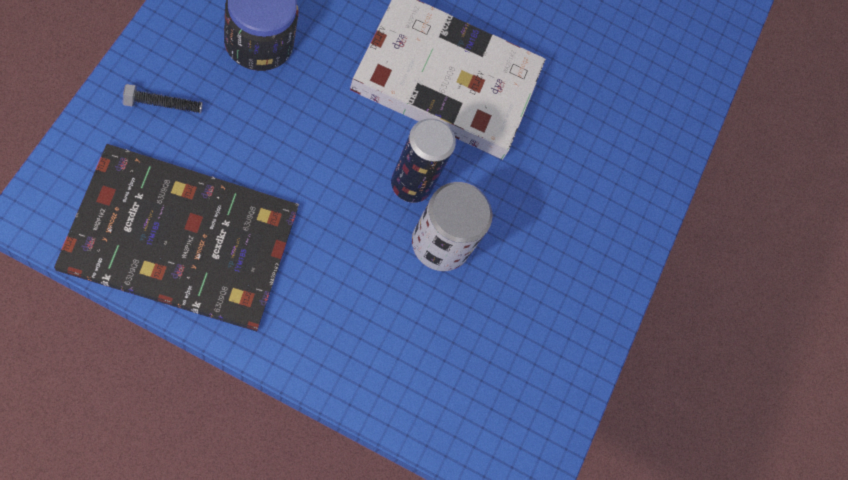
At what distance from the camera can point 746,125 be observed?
2.22 m

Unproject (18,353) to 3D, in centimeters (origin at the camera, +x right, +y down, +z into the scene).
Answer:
(-69.9, 19.6, 175.2)

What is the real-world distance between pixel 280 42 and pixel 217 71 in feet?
0.33

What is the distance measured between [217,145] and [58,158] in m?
0.18

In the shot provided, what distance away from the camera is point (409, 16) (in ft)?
4.32

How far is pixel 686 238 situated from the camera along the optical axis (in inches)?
82.31

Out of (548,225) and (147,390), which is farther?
(147,390)

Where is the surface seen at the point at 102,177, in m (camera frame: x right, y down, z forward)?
(-0.372, -0.072, 1.176)

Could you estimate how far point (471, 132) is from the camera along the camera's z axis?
1.28m

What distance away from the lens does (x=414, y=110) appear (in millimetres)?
1279

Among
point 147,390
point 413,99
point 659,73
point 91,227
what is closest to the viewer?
point 91,227

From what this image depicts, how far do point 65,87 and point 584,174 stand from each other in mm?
1101

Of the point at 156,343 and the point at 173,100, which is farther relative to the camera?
the point at 156,343

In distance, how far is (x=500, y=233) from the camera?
1268 millimetres

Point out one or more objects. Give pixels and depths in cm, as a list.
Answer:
- bolt (159, 100): 121.9 cm
- book (448, 74): 129.7 cm

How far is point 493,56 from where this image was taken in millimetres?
1320

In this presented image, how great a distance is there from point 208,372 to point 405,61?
779 mm

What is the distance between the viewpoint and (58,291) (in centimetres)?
180.2
